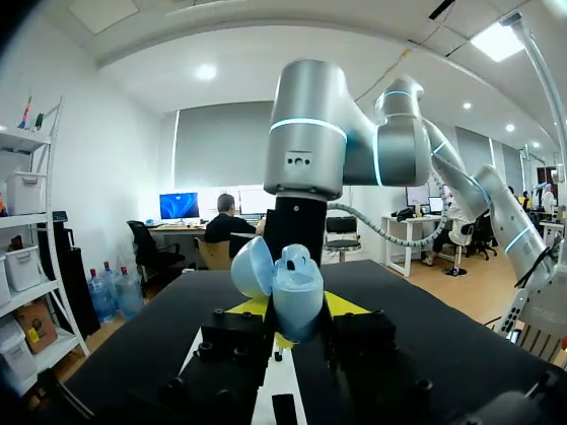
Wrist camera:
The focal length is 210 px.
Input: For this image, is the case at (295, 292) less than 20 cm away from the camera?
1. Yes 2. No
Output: 1.
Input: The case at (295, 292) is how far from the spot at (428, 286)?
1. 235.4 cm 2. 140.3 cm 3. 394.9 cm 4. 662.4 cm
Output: 1.
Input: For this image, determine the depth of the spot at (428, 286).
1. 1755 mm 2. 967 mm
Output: 1.
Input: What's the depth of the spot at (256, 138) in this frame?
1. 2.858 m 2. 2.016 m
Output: 1.
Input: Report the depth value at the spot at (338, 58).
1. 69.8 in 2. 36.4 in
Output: 1.
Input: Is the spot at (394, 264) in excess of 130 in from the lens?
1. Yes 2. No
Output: 2.
